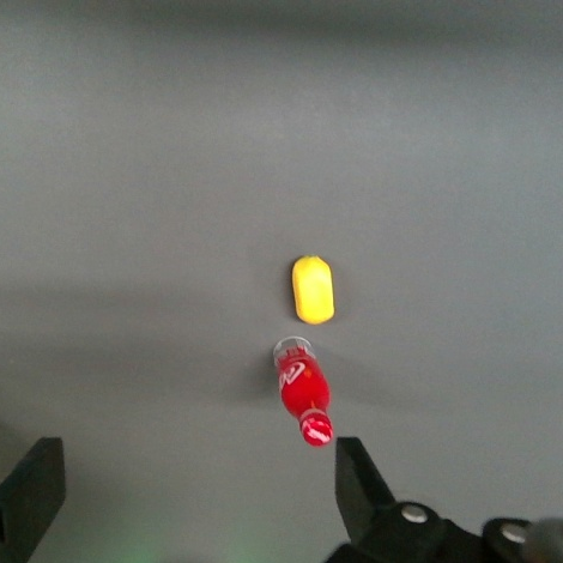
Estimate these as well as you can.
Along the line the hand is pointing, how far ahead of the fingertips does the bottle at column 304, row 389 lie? approximately 305 millimeters
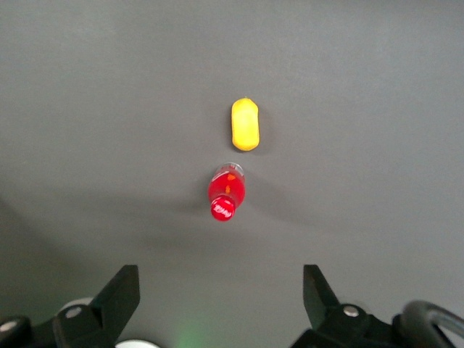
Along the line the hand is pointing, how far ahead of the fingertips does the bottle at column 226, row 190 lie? approximately 195 millimeters
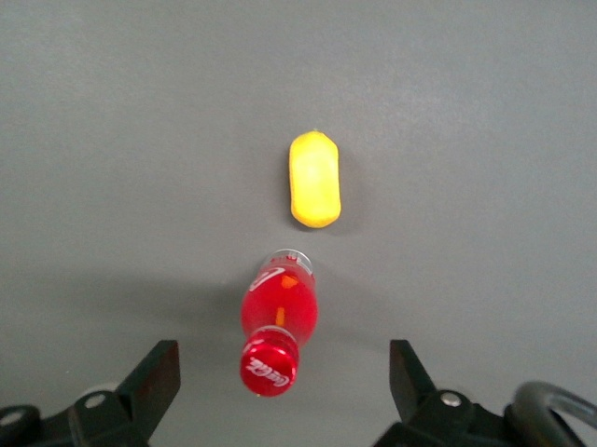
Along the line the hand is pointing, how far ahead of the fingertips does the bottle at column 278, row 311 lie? approximately 50 millimeters
